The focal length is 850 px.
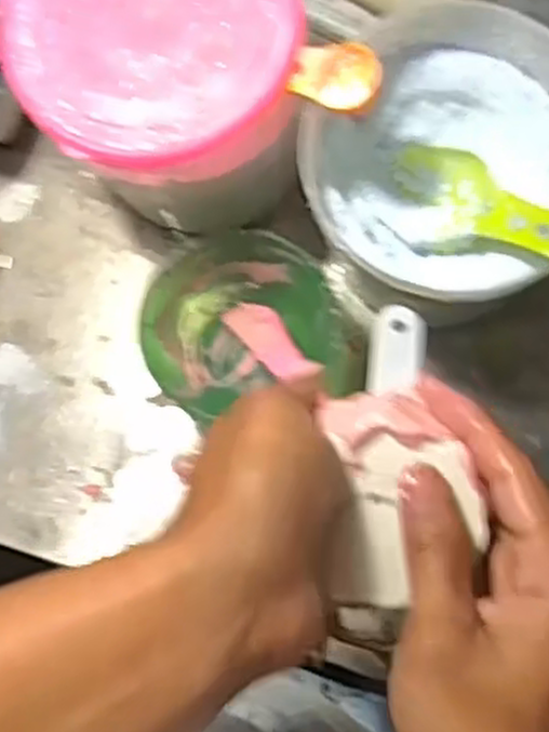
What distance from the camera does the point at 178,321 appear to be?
0.556 metres

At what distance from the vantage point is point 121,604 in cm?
27.1

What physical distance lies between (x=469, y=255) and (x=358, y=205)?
0.079m

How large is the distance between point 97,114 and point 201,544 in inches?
10.04

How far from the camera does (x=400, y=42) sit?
0.470 metres

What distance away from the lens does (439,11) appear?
1.509 feet

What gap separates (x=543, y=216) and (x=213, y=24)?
0.199m

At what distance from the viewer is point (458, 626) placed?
0.296m

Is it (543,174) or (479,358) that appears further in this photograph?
(479,358)

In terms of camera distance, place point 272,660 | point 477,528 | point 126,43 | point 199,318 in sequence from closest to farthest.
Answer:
point 272,660, point 477,528, point 126,43, point 199,318

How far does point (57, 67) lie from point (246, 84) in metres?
0.100

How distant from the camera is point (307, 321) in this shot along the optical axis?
55.4 centimetres

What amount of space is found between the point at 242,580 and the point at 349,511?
72 mm

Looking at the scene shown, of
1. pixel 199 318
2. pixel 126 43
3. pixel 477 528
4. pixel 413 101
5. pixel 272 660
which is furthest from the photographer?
pixel 199 318

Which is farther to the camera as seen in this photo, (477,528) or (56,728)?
(477,528)

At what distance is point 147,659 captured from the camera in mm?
268

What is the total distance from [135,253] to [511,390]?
0.282 metres

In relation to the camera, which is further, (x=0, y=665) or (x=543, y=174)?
(x=543, y=174)

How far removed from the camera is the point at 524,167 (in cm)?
47.8

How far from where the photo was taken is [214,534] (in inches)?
11.11

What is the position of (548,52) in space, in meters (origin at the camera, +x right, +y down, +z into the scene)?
(0.150, -0.172, 0.451)

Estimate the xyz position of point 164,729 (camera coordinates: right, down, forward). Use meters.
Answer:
(-0.034, 0.112, 0.274)

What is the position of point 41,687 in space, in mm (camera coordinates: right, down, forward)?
(-68, 94, 261)
